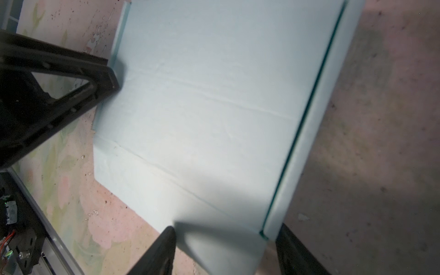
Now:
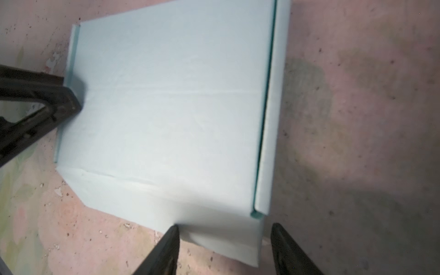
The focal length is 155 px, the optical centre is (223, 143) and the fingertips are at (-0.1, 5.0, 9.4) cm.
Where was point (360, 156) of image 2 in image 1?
[424, 129]
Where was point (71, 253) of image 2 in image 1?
[109, 218]
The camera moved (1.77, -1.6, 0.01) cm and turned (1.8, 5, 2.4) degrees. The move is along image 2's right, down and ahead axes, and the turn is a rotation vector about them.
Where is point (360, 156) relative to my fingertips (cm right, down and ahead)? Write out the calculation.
Match in image 1: (424, 129)
Lens distortion: small
Corrected for the turn = (424, 129) rotated by (-1.8, -5, -2.4) degrees = (390, 128)
Parallax in x = 390 - 360 = 30 px
Pixels from centre = 390 - 223 = 167 px
Depth = (focal length · move right - pixels from centre · move ahead) / parallax = (155 · 1.77 - 167 · 0.01) / 30 = (274.35 - 1.67) / 30 = 272.68 / 30 = 9.1 cm
Right of the camera = (x - centre x) · depth / focal length = (360 - 223) · 9.1 / 155 = 8.0 cm
Down from the camera = (y - centre y) · depth / focal length = (156 - 143) · 9.1 / 155 = 0.8 cm
From the fingertips = (right, down, depth) - fingertips = (8.0, 0.8, 9.1) - (-0.1, 5.0, 9.4) = (8.1, -4.2, -0.3) cm
Would closing now pinch that exact spot? no
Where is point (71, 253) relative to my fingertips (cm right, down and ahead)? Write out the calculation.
Match in image 1: (109, 218)
Lens distortion: small, but non-square pixels can throw off triangulation
Depth ≈ 16.2 cm
Right of the camera ≈ -16.0 cm
Down from the camera ≈ 10.7 cm
From the fingertips = (right, down, depth) - fingertips = (-16.0, 10.7, 16.2) - (-0.1, 5.0, 9.4) = (-15.9, 5.7, 6.8) cm
Would closing now pinch that exact spot? no
